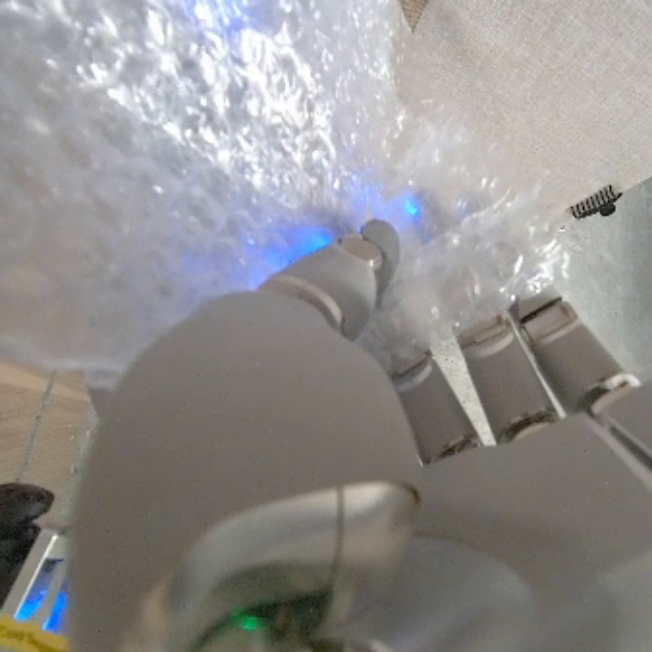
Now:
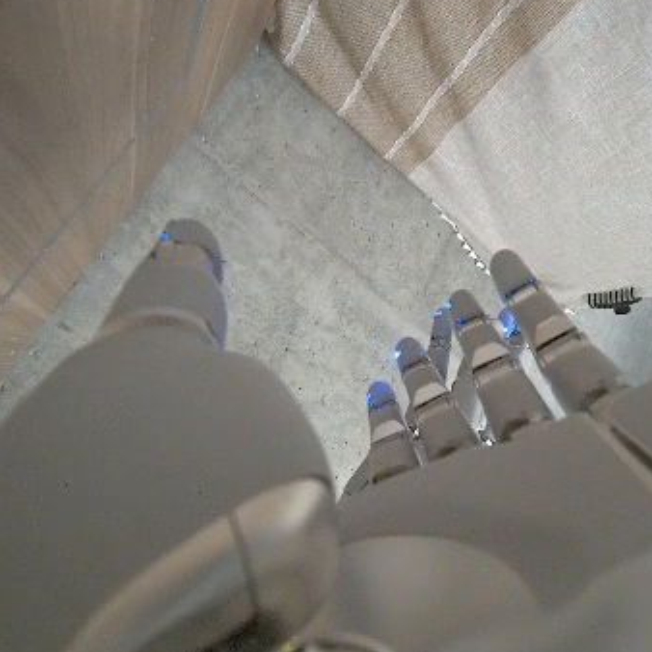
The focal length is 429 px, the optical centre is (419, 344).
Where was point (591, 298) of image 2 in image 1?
[574, 210]
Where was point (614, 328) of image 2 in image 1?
[614, 230]
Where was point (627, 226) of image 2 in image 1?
[583, 129]
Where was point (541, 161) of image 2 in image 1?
[479, 98]
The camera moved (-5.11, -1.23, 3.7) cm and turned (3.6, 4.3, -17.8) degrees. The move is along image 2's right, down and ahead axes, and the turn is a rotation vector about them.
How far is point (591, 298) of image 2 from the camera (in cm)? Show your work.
Match in image 1: (574, 210)
Lens distortion: small, but non-square pixels can throw off triangulation
Depth ≈ 97.6 cm
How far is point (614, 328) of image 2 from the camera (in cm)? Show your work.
Match in image 1: (614, 230)
Lens distortion: small, but non-square pixels can throw off triangulation
Depth ≈ 131.2 cm
